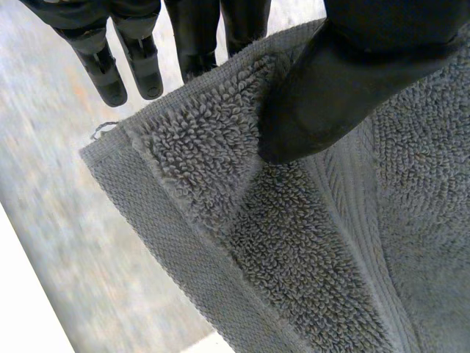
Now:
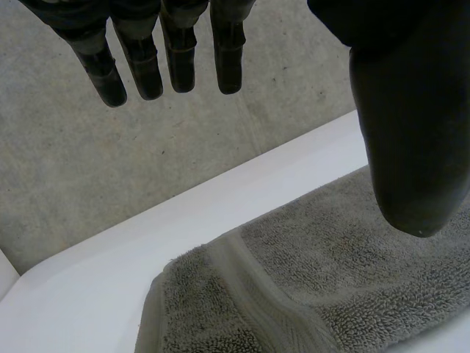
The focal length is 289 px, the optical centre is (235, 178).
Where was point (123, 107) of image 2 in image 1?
[200, 226]
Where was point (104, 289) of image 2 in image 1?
out of view
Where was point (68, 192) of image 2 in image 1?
[152, 313]
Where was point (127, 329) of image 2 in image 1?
out of view
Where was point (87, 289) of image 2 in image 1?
out of view
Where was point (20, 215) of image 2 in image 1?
[108, 340]
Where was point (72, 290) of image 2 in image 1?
out of view
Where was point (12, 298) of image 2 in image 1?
out of view
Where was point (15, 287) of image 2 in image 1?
out of view
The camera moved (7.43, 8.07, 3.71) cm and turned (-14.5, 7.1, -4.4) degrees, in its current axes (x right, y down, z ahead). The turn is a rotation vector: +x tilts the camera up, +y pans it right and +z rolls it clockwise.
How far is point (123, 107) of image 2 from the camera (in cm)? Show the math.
Same point in image 1: (200, 226)
Lens distortion: small
Corrected for the turn = (200, 226) rotated by (14.5, -7.1, 4.4) degrees = (162, 148)
Shift in y = 148 - 107 = 41 px
Pixels from centre = 148 - 178 = -30 px
Depth = (focal length * move down - pixels from centre * move ahead) / shift = (289 * 8.07 - (-30) * 3.71) / 41 = (2332.23 - (-111.3)) / 41 = 2443.53 / 41 = 59.6 cm
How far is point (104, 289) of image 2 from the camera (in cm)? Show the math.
Same point in image 1: out of view, so can't triangulate
Depth ~ 36.9 cm
